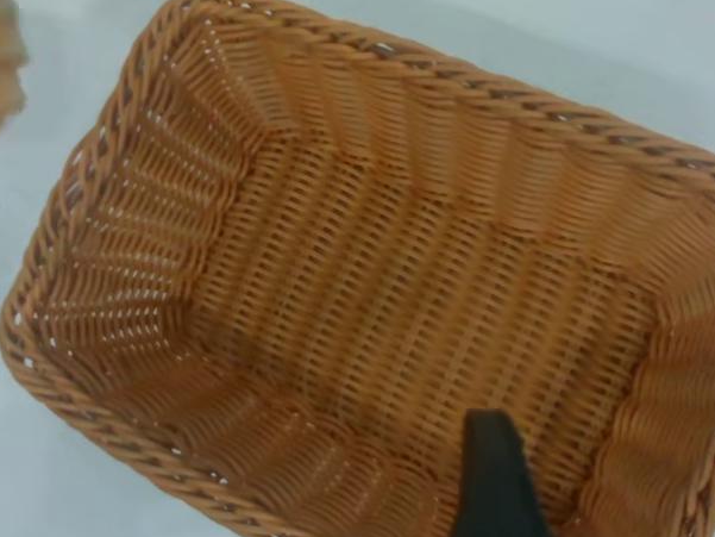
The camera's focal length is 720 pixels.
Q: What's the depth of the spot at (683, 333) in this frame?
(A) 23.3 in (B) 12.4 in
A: (B)
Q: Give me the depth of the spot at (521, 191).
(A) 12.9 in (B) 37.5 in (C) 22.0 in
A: (A)
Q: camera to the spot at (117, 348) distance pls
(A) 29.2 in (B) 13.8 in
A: (B)
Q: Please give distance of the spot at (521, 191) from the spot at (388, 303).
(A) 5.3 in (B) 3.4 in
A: (B)
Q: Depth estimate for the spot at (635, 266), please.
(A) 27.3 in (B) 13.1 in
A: (B)
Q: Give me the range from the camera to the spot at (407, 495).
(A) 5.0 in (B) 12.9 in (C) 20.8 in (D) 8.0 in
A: (B)
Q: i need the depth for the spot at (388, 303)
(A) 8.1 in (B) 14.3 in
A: (B)
